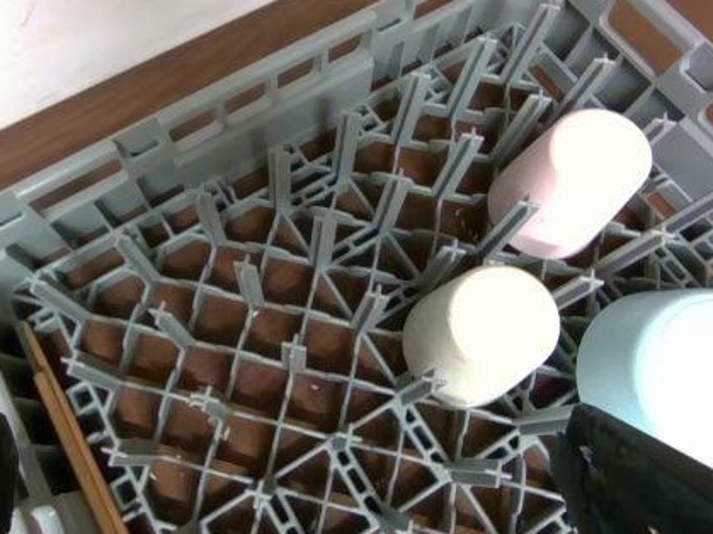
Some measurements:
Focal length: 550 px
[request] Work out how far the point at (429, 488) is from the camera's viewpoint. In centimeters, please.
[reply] Approx. 35.1 centimeters
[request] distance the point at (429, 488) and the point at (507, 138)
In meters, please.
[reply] Approx. 0.241 meters
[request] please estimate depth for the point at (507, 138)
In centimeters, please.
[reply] Approx. 40.5 centimeters
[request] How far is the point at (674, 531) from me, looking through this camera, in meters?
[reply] Approx. 0.076 meters
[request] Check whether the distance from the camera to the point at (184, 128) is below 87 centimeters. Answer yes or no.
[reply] Yes
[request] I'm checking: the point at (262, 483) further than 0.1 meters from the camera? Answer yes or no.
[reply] Yes
